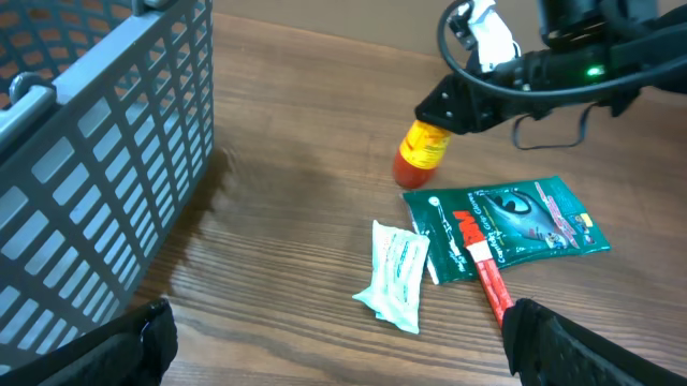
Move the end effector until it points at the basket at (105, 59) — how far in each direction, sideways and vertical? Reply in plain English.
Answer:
0.130 meters to the left and 0.055 meters up in the gripper's frame.
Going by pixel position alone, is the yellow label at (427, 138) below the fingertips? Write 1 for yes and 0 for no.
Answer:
0.
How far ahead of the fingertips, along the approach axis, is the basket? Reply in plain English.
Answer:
Roughly 0.129 meters.
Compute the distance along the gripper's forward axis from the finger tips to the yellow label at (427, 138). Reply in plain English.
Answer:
0.360 meters or so.
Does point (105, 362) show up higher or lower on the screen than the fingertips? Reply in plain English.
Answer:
Point (105, 362) is lower in the picture.
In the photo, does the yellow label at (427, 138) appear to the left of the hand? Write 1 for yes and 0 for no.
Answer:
0
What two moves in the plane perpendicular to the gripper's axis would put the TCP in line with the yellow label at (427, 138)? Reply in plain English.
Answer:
The sideways and vertical offset from the gripper's axis to the yellow label at (427, 138) is 0.105 meters to the right and 0.060 meters down.
